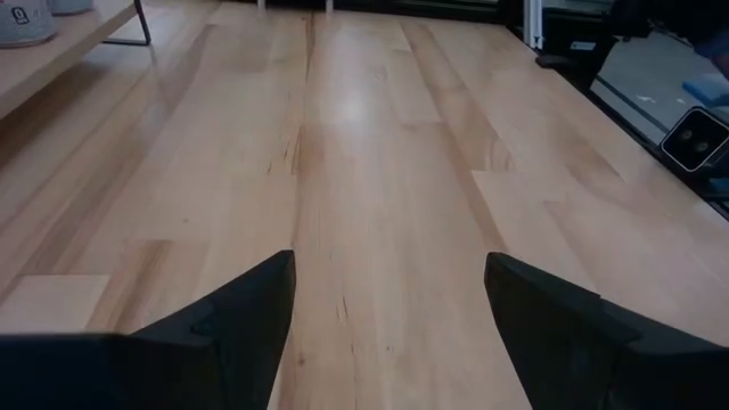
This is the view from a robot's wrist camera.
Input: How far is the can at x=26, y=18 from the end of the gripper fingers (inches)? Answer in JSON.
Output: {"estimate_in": 14.0}
